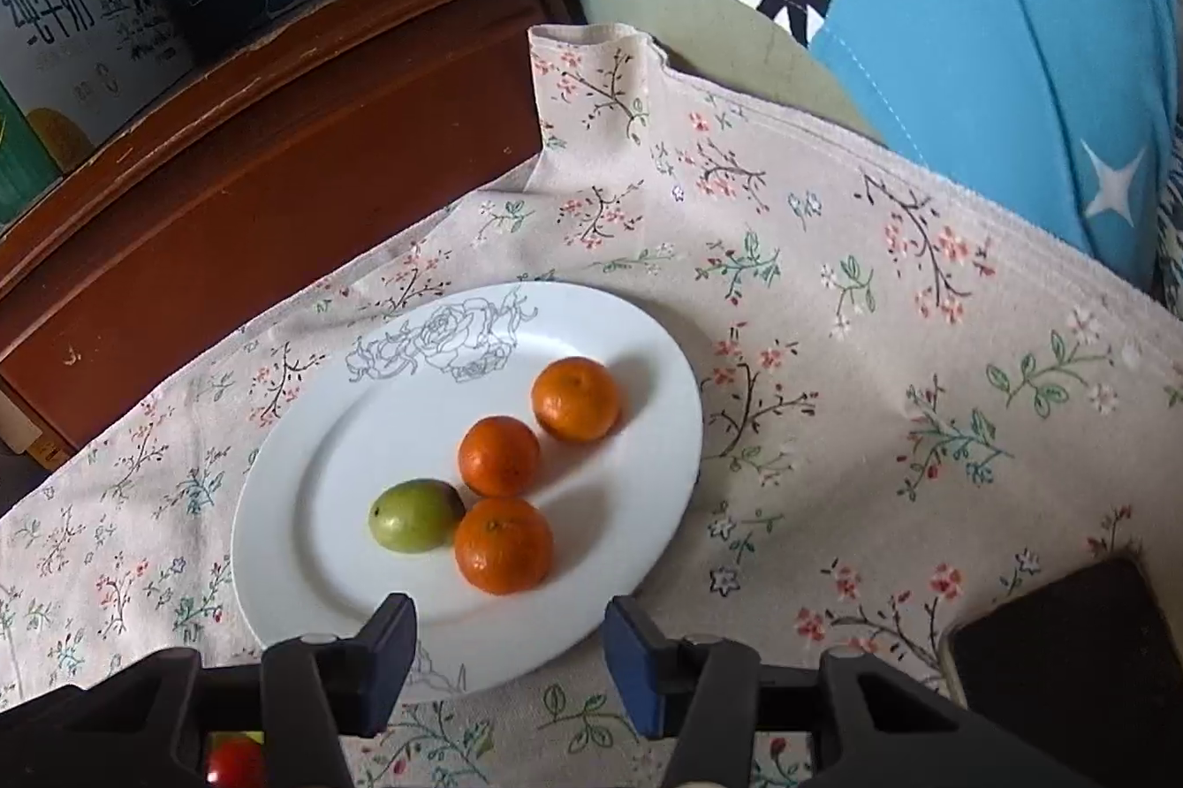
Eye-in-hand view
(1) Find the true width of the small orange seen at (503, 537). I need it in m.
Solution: 0.032 meters
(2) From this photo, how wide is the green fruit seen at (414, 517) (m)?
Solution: 0.036 meters
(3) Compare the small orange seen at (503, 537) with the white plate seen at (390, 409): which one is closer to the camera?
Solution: the small orange
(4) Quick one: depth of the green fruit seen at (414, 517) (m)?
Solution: 0.230 meters
